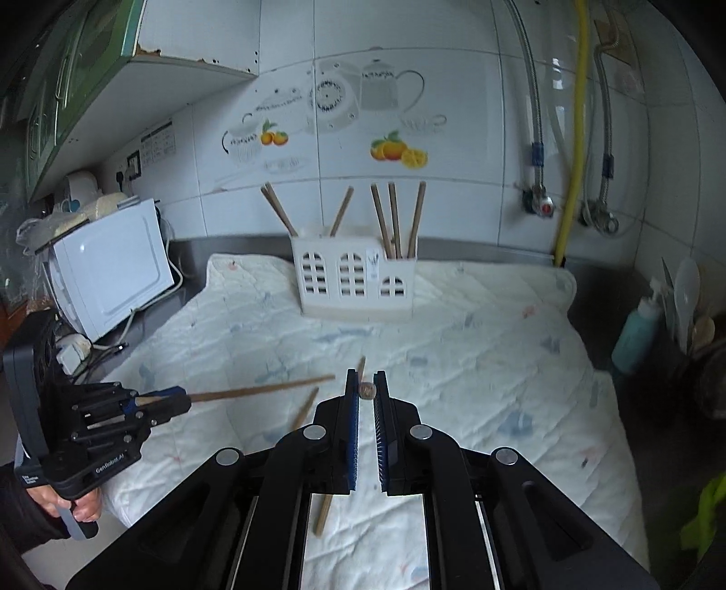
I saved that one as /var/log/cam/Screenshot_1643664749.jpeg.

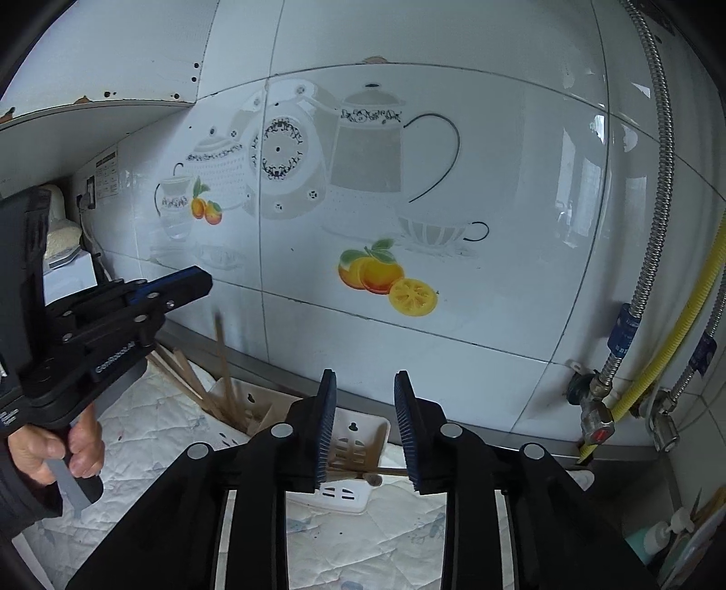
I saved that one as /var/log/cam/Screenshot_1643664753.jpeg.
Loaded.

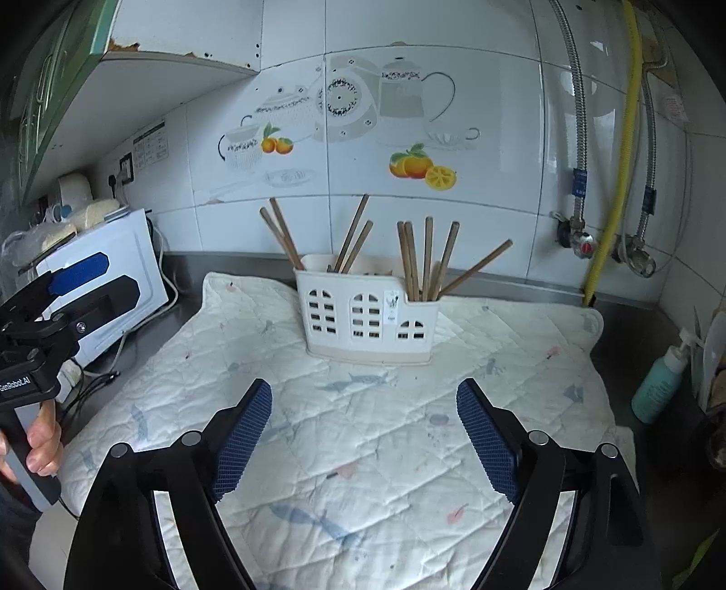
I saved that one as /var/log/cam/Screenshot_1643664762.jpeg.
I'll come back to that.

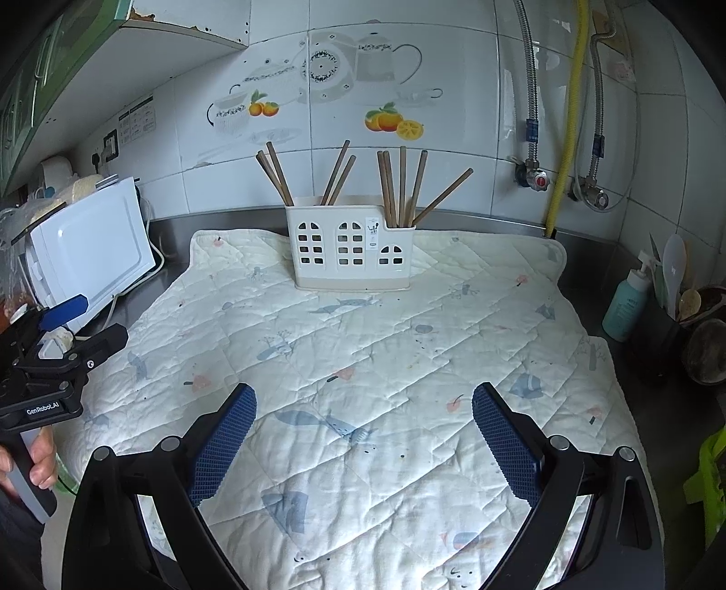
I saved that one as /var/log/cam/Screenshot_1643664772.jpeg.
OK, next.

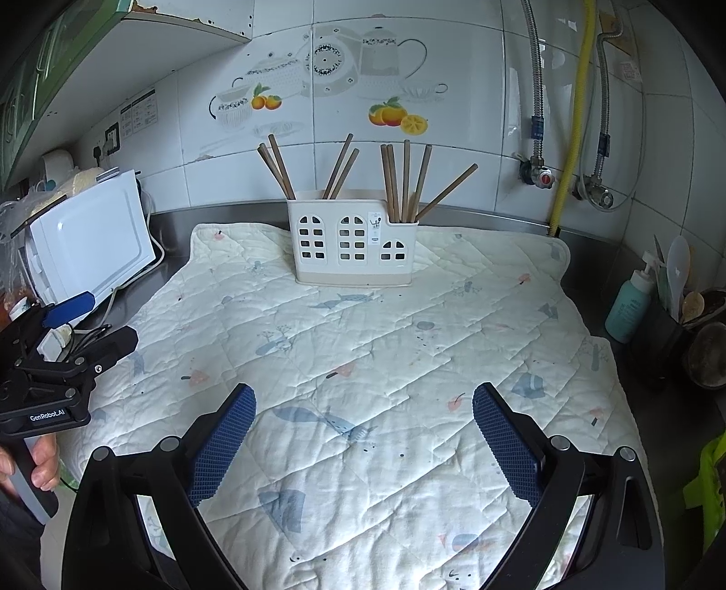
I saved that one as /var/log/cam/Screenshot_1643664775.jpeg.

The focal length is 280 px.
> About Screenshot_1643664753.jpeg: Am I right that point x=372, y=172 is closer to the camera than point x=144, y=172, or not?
Yes.
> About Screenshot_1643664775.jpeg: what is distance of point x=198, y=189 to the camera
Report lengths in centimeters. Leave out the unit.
52
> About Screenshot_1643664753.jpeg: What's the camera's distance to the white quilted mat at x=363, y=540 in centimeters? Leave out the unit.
25
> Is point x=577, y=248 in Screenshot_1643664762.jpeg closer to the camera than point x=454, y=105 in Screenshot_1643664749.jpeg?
Yes.
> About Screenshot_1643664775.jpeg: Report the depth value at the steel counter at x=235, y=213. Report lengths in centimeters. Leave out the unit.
52
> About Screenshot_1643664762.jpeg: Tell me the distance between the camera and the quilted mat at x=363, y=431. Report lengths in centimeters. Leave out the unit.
31
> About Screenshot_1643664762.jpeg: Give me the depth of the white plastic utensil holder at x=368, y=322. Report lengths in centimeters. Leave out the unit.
38
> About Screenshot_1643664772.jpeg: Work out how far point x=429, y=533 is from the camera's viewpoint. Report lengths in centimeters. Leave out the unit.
16
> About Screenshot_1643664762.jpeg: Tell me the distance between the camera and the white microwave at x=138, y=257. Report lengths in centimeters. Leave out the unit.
47
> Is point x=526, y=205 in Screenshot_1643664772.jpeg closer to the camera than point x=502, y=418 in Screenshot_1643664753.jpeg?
No.
